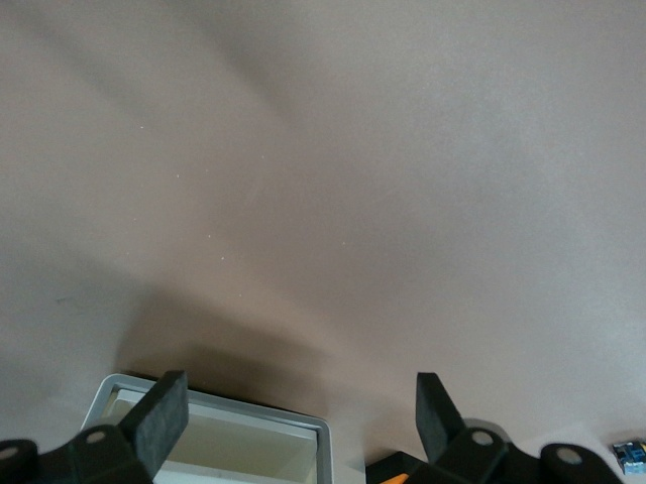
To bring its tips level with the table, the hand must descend 179 millimeters.
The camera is 271 millimeters above the table.
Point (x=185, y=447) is 40 millimeters above the table.
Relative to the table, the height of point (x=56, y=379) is 0 millimeters.
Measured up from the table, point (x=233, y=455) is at 35 millimeters.
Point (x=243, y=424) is 20 millimeters above the table.
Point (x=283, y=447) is 21 millimeters above the table.
